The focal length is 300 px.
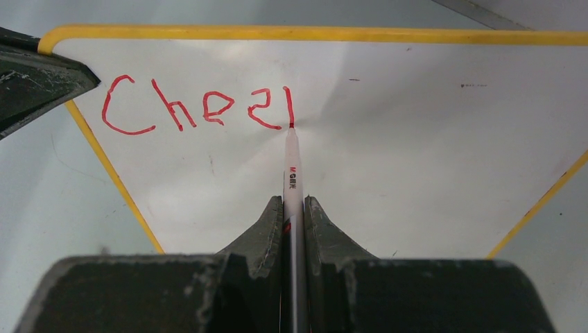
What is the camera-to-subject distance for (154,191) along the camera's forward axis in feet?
0.801

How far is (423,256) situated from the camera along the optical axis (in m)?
0.310

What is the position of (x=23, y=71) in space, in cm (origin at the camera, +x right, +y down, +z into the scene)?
(-14.3, -5.1, 15.5)

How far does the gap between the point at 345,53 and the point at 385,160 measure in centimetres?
8.8

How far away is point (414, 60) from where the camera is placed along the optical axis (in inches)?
6.35

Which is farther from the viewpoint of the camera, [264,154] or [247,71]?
[264,154]

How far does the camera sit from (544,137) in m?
0.198

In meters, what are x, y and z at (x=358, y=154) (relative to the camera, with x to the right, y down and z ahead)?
(0.044, -0.010, 0.213)

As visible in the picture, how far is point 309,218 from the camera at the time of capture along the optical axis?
0.352 feet

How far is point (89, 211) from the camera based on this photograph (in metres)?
0.373

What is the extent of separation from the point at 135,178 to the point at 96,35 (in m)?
0.114

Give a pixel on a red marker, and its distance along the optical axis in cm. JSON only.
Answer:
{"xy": [291, 180], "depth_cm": 14.8}

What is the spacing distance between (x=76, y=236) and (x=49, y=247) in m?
0.036

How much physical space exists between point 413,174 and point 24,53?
249mm

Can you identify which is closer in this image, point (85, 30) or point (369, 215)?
point (85, 30)

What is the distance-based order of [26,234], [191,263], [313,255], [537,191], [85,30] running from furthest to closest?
[26,234] > [537,191] > [85,30] > [313,255] > [191,263]

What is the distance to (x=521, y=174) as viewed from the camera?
0.731ft

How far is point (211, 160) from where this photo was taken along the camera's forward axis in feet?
0.723
